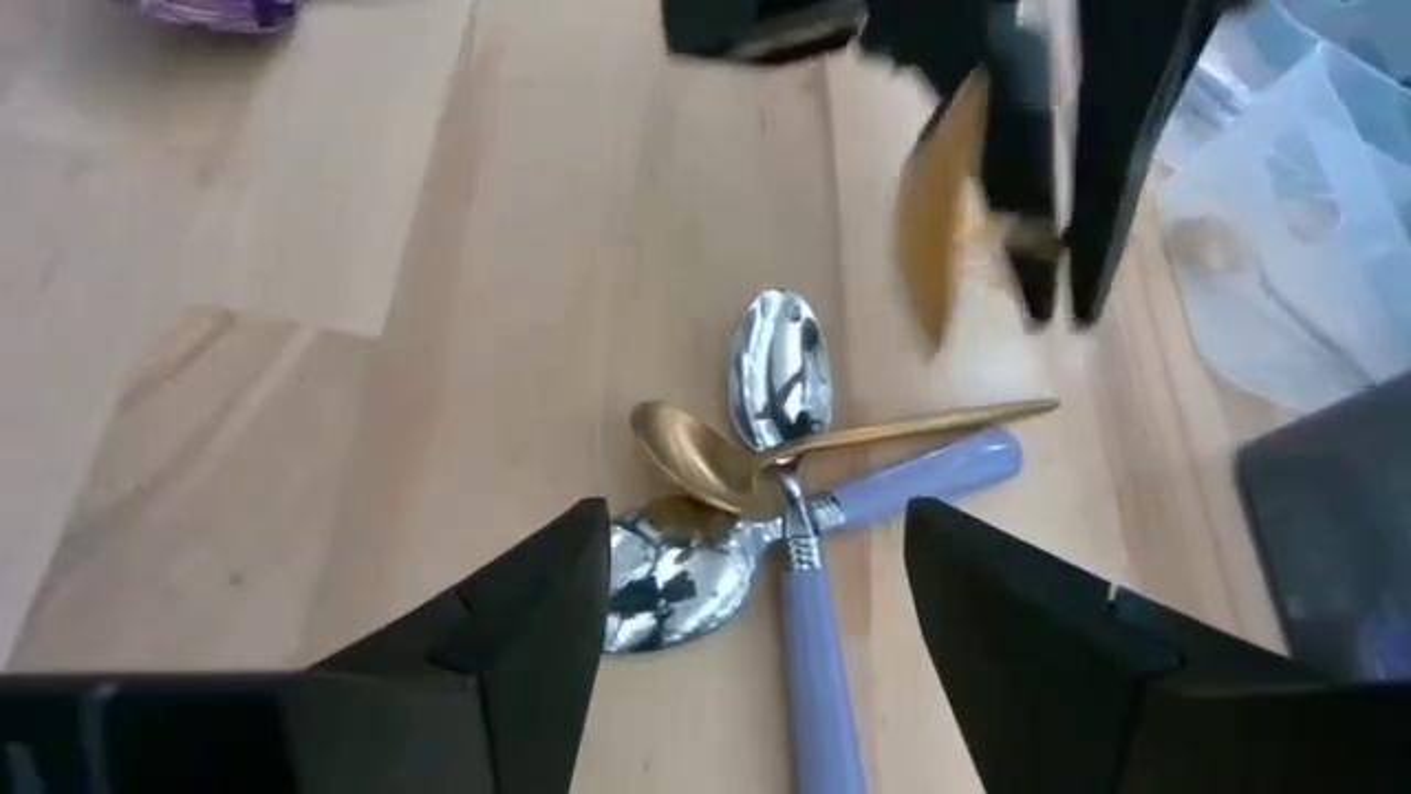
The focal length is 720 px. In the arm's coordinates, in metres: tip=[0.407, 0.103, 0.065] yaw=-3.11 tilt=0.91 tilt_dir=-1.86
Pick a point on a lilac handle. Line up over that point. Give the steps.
Lilac handle: pixel (821, 702)
Spot straight below the gripper: (633, 611)
Offset right in the picture: about 0.050 m
Offset up in the picture: about -0.019 m
Picture right, in the arm's axes = (cos(yaw), sin(yaw)) = (cos(-3.11), sin(-3.11)) = (-1.000, -0.032)
Picture up, in the arm's axes = (-sin(yaw), cos(yaw)) = (0.032, -1.000)
Move = offset right * picture right + offset up * picture up = 0.050 * (-1.000, -0.032) + (-0.019) * (0.032, -1.000) = (-0.051, 0.017) m
Goal = tip + move = (0.407, 0.103) + (-0.051, 0.017) = (0.356, 0.120) m
Distance to move = sqrt((-0.051)^2 + 0.017^2) = 0.054 m
Lined up before moving (within 0.02 m)? 0.054 >= 0.02, so no
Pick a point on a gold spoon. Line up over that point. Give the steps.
Gold spoon: pixel (702, 462)
Spot straight below the gripper: (633, 611)
Offset right in the picture: about 0.015 m
Offset up in the picture: about 0.039 m
Picture right, in the arm's axes = (cos(yaw), sin(yaw)) = (cos(-3.11), sin(-3.11)) = (-1.000, -0.032)
Picture up, in the arm's axes = (-sin(yaw), cos(yaw)) = (0.032, -1.000)
Move = offset right * picture right + offset up * picture up = 0.015 * (-1.000, -0.032) + 0.039 * (0.032, -1.000) = (-0.014, -0.039) m
Goal = tip + move = (0.407, 0.103) + (-0.014, -0.039) = (0.393, 0.064) m
Distance to move = sqrt((-0.014)^2 + (-0.039)^2) = 0.041 m
Lined up before moving (within 0.02 m)? 0.041 >= 0.02, so no
